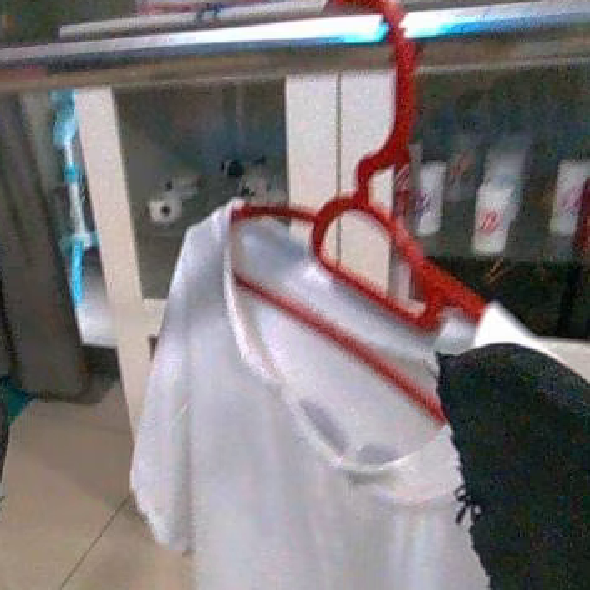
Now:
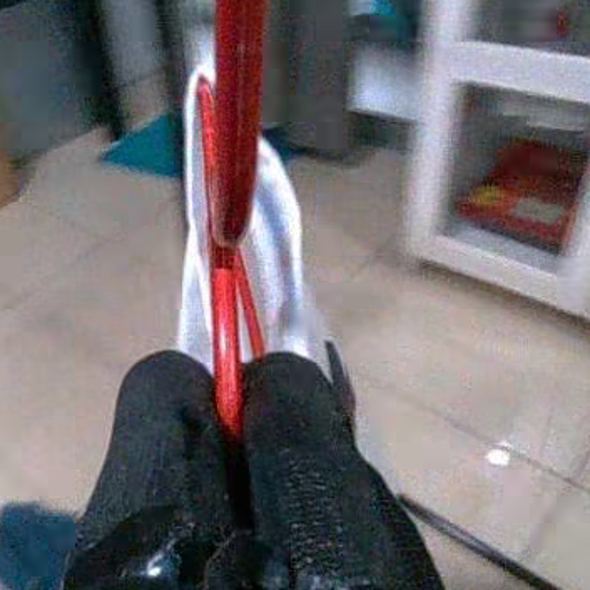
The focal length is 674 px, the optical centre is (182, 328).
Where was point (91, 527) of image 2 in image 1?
on the gripper
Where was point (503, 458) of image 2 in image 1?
out of view
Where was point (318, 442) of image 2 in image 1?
on the gripper
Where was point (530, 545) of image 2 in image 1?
out of view
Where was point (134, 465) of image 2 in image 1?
on the gripper
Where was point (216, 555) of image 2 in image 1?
on the gripper
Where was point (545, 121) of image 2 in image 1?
hidden
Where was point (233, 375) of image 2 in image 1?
moved
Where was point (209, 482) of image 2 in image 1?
on the gripper
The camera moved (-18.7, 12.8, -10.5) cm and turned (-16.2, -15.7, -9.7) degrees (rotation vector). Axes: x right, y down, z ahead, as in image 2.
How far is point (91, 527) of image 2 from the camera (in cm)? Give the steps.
Same point in image 1: it moves with the camera, so can't triangulate
Estimated depth ~ 6.8 cm
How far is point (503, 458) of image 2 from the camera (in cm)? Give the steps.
Same point in image 1: out of view, so can't triangulate
Estimated depth ~ 99.0 cm
